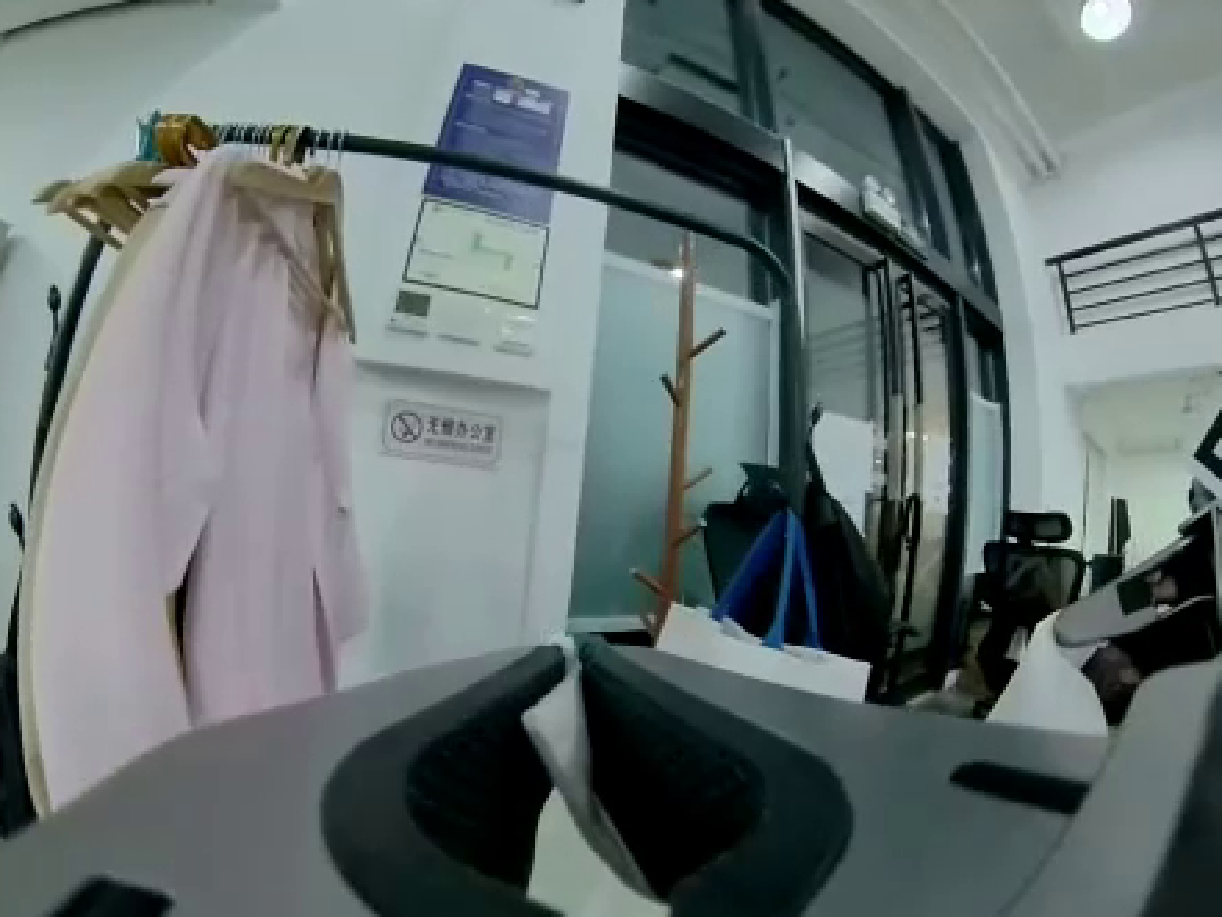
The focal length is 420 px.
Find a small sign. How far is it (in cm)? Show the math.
Position in the image: (444, 436)
Edge pixels: (386, 426), (501, 441)
Size in the image = √((501 − 386)² + (441 − 426)²) = 116 px
Physical size ≈ 24.4 cm
Distance from the camera = focal length × physical size ÷ size in the image = 420 × 24.4 ÷ 116 = 88.3 cm
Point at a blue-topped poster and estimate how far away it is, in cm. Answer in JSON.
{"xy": [483, 200], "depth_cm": 87.8}
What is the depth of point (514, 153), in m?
0.906
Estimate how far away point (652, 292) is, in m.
1.456
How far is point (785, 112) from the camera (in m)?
1.979
